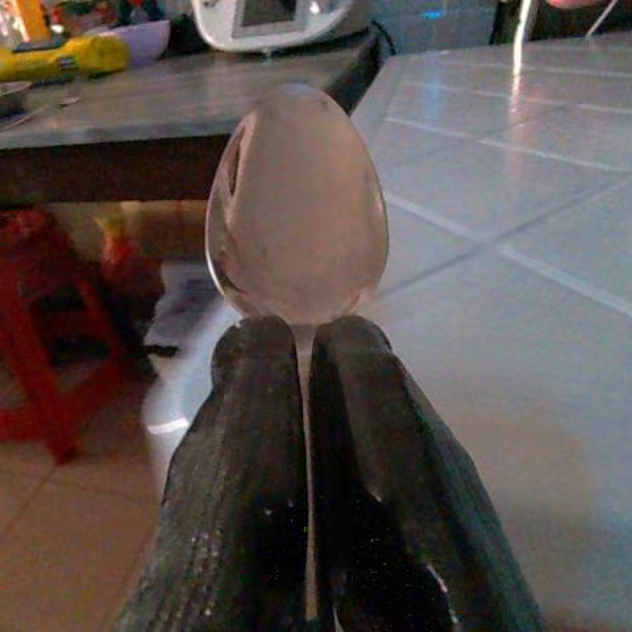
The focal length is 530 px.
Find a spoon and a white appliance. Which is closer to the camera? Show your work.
Spoon: at (298, 211), depth: about 12.8 cm
White appliance: at (279, 20), depth: about 82.4 cm
Depths: 12.8 < 82.4
Closer to the camera: spoon
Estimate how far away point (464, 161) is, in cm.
31.1
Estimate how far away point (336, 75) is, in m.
0.64
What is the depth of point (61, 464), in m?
1.16
